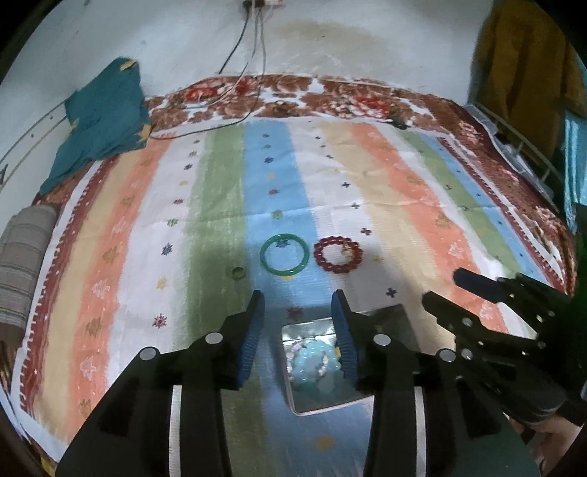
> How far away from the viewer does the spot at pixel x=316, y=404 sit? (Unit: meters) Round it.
0.21
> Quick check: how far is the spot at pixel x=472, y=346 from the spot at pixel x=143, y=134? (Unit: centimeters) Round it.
87
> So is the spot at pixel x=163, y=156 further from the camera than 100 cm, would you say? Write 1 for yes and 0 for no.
0
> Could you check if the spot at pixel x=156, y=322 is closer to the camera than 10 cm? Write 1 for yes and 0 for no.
0
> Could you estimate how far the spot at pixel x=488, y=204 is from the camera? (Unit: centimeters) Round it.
49
